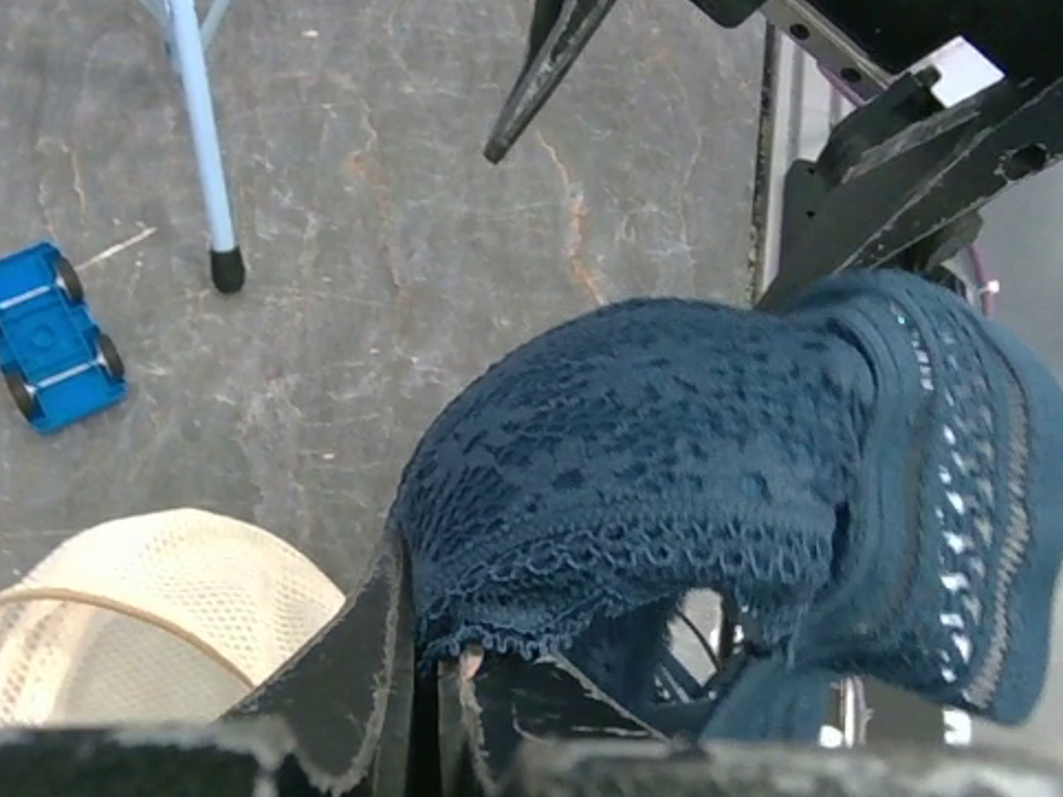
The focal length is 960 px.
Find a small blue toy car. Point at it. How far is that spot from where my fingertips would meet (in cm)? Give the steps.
Where the fingertips would meet: at (429, 551), depth ~ 14.9 cm
Small blue toy car: at (20, 291), depth ~ 50.8 cm
Ahead = object depth - fingertip depth = 50.8 - 14.9 = 35.9 cm
Right of the fingertips ~ -22.3 cm
Down from the fingertips ~ -9.4 cm
Straight-line distance = sqrt(ahead**2 + right**2 + down**2) = sqrt(35.9**2 + (-22.3)**2 + (-9.4)**2) = 43.3 cm
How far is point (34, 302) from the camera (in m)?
0.51
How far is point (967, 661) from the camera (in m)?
0.11
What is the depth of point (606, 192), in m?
0.64
